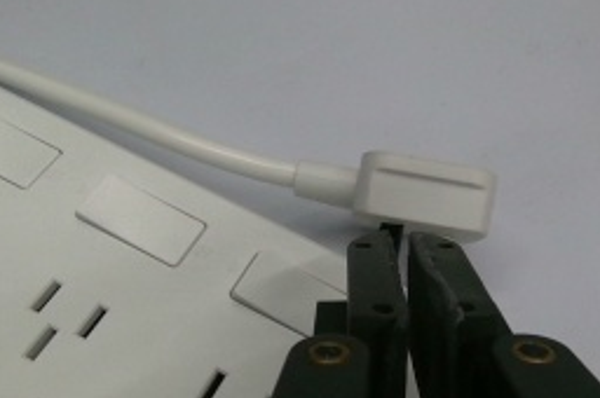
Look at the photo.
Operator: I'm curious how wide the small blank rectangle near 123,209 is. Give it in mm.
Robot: 14
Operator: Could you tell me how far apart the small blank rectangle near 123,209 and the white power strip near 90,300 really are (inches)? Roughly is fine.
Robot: 1
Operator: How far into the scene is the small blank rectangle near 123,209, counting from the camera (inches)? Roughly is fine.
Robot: 5
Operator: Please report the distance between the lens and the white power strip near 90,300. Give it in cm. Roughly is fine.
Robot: 12
